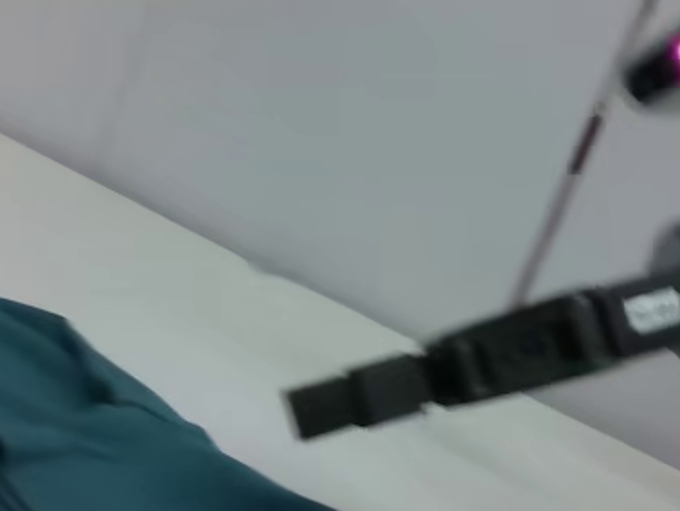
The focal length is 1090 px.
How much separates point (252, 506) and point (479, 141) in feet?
1.43

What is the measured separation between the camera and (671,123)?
0.75m

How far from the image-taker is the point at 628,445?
785 millimetres

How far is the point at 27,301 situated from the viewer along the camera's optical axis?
60.3cm

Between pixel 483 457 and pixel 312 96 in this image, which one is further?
pixel 312 96

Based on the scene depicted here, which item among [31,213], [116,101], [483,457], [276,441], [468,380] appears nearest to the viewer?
[468,380]

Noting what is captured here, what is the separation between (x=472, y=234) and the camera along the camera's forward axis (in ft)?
2.68

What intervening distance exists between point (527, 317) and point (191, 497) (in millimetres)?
149

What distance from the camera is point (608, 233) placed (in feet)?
2.54

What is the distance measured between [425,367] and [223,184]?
498 mm

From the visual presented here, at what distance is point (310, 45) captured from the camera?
0.85 meters

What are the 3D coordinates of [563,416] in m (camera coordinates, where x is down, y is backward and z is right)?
(0.114, -0.791, 0.157)

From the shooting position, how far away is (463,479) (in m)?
0.60

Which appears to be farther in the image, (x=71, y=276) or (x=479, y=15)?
(x=479, y=15)

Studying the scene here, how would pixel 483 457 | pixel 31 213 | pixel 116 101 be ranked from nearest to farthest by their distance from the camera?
pixel 483 457
pixel 31 213
pixel 116 101

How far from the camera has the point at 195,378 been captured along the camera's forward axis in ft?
1.92

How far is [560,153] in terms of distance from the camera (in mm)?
783

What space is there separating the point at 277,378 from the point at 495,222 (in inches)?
9.66

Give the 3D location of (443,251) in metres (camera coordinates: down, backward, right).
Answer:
(-0.003, -0.827, 0.076)

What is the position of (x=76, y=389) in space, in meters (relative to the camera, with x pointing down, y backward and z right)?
(0.063, -0.503, -0.123)

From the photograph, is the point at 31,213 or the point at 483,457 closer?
the point at 483,457

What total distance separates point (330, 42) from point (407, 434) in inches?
13.55

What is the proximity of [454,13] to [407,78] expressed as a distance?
56mm
